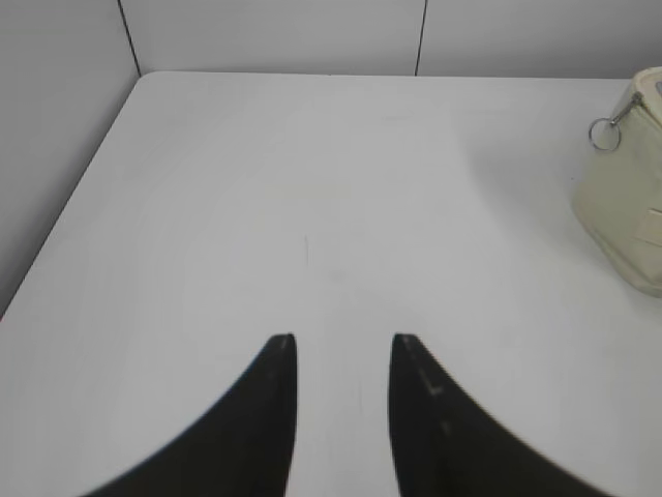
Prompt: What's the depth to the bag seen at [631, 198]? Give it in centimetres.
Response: ~43.0 centimetres

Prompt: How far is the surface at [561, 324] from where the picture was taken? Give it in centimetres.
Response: ~42.4 centimetres

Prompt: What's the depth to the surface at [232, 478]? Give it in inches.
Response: ~2.6 inches

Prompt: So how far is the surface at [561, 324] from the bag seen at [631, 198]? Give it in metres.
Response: ~0.121 metres

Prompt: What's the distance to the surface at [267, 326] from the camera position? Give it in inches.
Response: ~16.5 inches

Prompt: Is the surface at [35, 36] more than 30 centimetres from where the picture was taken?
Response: yes

